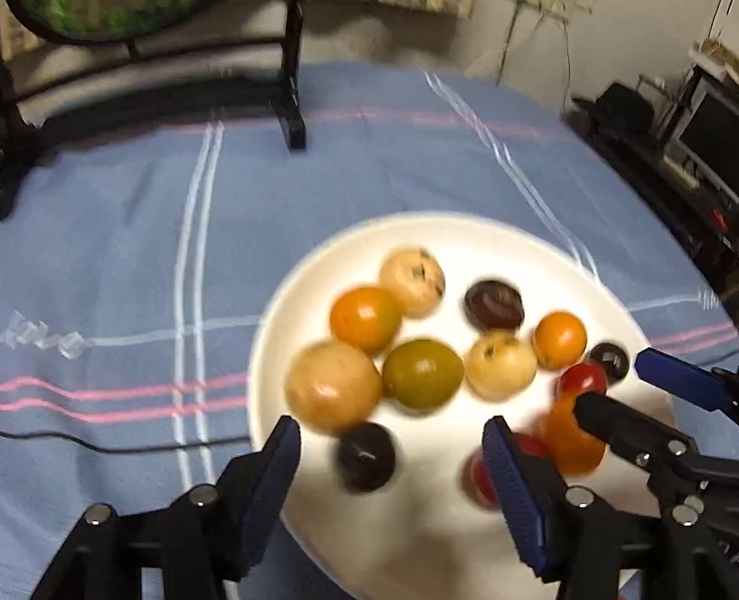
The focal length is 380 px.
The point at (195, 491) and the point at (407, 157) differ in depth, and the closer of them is the point at (195, 491).
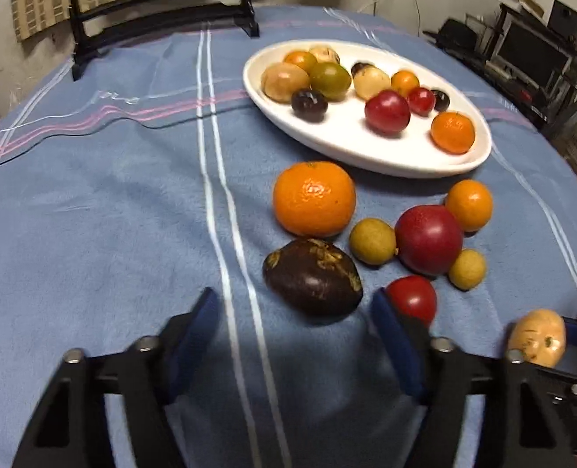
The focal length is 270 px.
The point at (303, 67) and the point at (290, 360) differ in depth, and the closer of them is the point at (290, 360).
